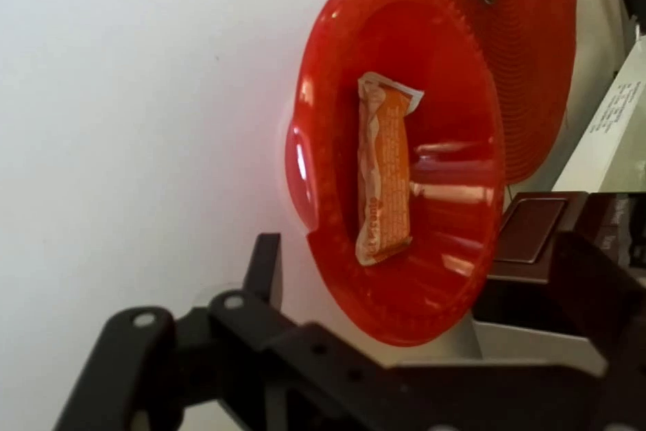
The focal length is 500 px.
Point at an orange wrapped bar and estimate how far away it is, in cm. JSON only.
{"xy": [389, 169], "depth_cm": 23.5}
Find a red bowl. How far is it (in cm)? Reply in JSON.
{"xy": [454, 82], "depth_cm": 24.4}
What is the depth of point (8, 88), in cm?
13.6
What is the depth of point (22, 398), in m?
0.14
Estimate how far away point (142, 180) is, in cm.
16.3
